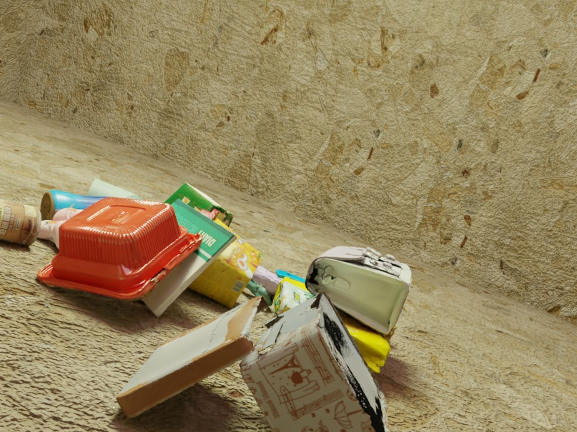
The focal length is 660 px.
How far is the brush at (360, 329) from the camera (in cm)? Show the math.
Edges: (277, 288), (388, 347)
Real span parallel to the image plane ~ 21.7 cm
Apparent span = sqrt((388 - 277)**2 + (347 - 288)**2) = 126 px
Depth = focal length * real span / apparent span = 660 * 21.7 / 126 = 113.7 cm
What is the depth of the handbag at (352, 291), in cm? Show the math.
Edges: (311, 262), (400, 313)
Real span parallel to the image plane ~ 15.7 cm
Apparent span = sqrt((400 - 311)**2 + (313 - 262)**2) = 103 px
Depth = focal length * real span / apparent span = 660 * 15.7 / 103 = 100.6 cm
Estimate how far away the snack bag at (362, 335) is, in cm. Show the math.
Edges: (275, 290), (387, 357)
Real span parallel to the image plane ~ 19.3 cm
Apparent span = sqrt((387 - 275)**2 + (357 - 290)**2) = 131 px
Depth = focal length * real span / apparent span = 660 * 19.3 / 131 = 97.2 cm
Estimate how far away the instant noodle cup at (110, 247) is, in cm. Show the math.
Edges: (56, 225), (193, 252)
Real span parallel to the image plane ~ 18.1 cm
Apparent span = sqrt((193 - 56)**2 + (252 - 225)**2) = 140 px
Depth = focal length * real span / apparent span = 660 * 18.1 / 140 = 85.3 cm
